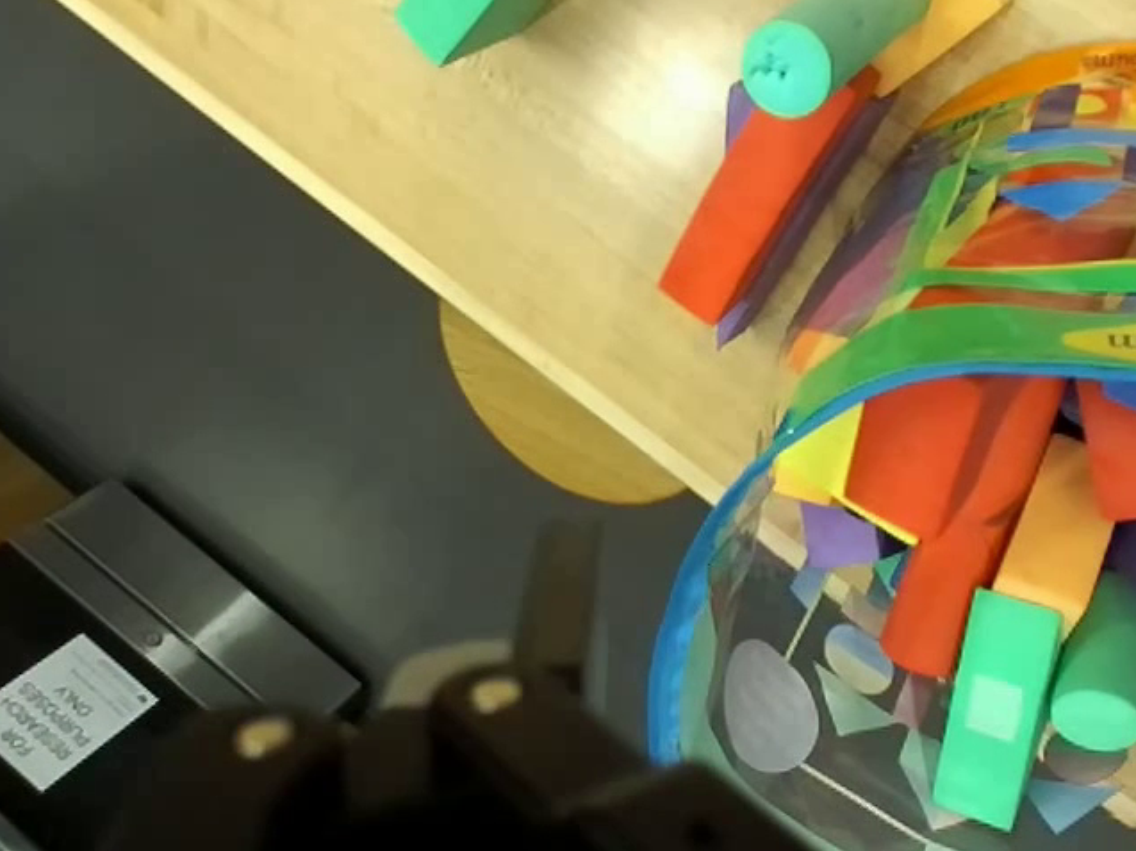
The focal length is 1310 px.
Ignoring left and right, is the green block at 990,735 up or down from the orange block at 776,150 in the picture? down
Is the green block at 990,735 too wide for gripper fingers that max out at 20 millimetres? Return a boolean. True
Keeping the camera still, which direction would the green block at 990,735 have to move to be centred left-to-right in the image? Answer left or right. left
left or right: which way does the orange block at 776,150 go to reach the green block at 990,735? right
